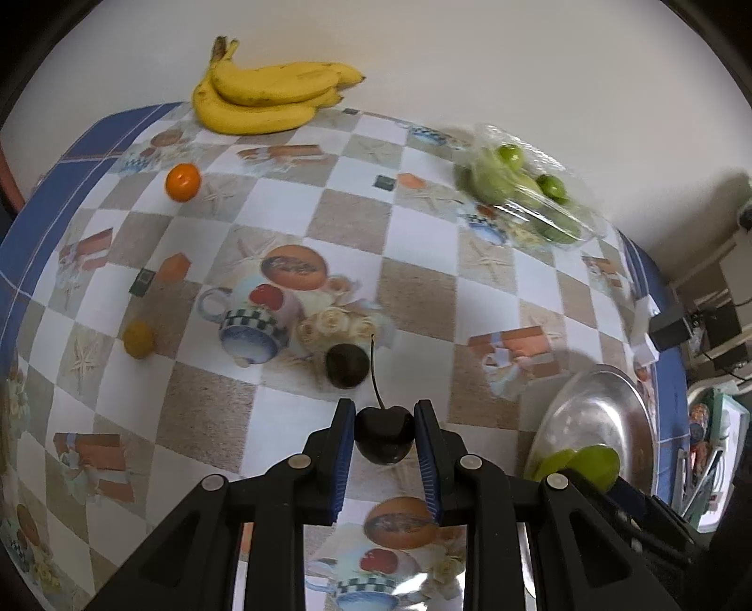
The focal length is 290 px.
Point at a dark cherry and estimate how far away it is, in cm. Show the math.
Pixel: (347, 365)
Opposite edges: (347, 343), (347, 389)
Size in pixels = 389 - 343 = 46 px
Actual size ~ 2.8 cm
Depth = focal length * actual size / size in pixels = 290 * 2.8 / 46 = 17.7 cm
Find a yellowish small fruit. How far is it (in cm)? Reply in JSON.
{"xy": [138, 340], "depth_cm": 14.4}
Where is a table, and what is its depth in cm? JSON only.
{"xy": [423, 292], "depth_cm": 22.7}
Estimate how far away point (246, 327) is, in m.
0.18
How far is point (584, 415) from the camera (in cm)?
22.3
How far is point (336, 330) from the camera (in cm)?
20.0
